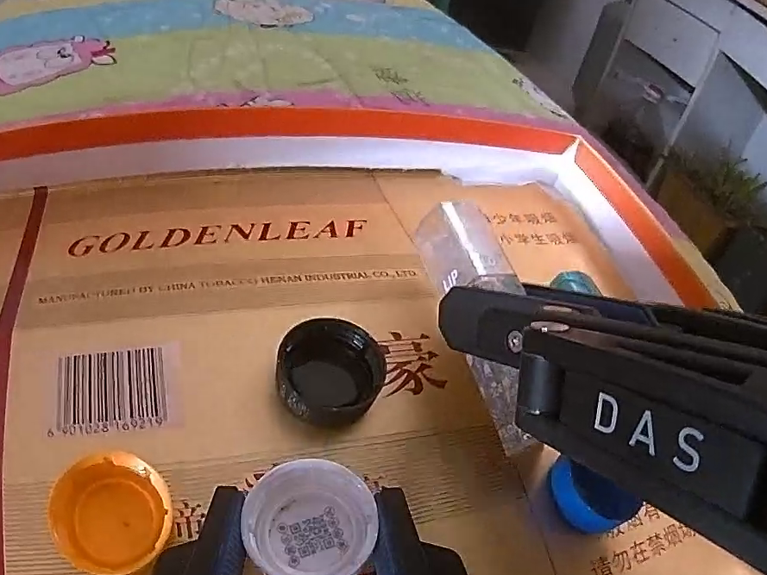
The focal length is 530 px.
- Looking from the camera, where would a wedge on the orange cap at x=109, y=507 stop it from drifting sideways into the white round lid, right or left?
A. right
B. left
- A
- If you ran np.flipud on the photo, which side would the orange cap at x=109, y=507 appear on, right or left?
A. left
B. right
- A
